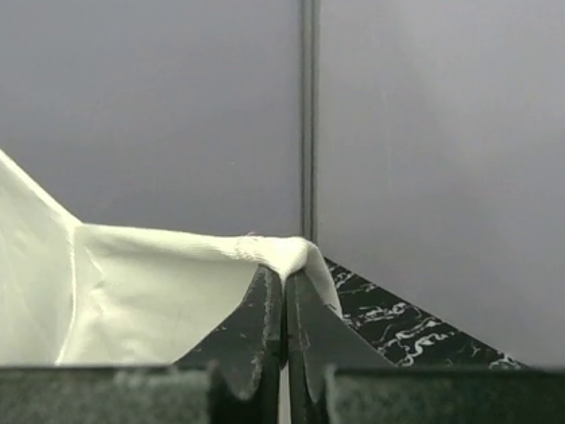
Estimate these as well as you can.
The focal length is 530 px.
The real-world distance between the surface at column 499, row 307 and the surface at column 376, row 11 is approximately 0.571 m.
Comparing the surface at column 180, row 147 with the surface at column 73, row 23, the nearer to the camera is the surface at column 73, row 23.
Out of the surface at column 355, row 119 and the surface at column 499, row 307, closest to the camera is the surface at column 499, row 307.
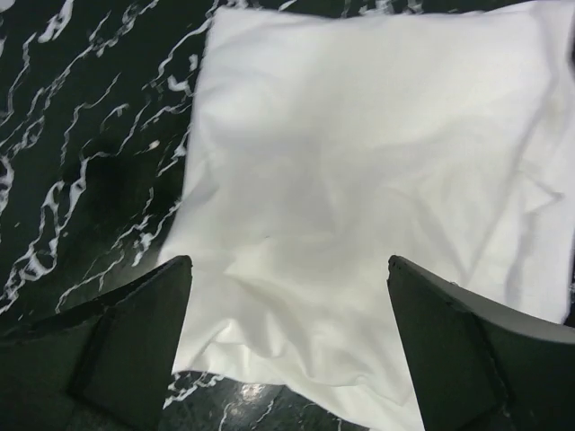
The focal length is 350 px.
The real-world distance between the surface at column 308, row 189 and the surface at column 208, row 354 is approximately 0.137 m.
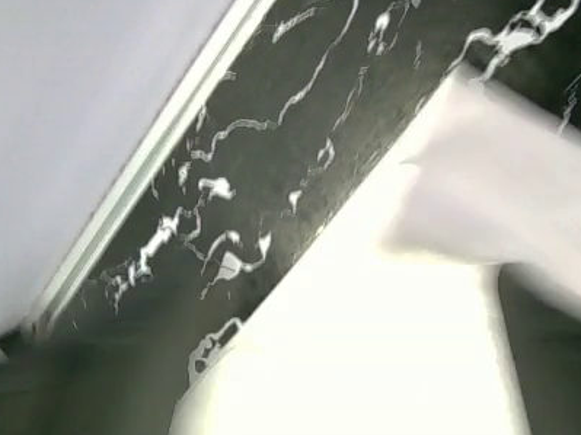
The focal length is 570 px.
The real-world distance between the surface at column 452, row 402 and the surface at column 96, row 214 is approximately 0.247 m.
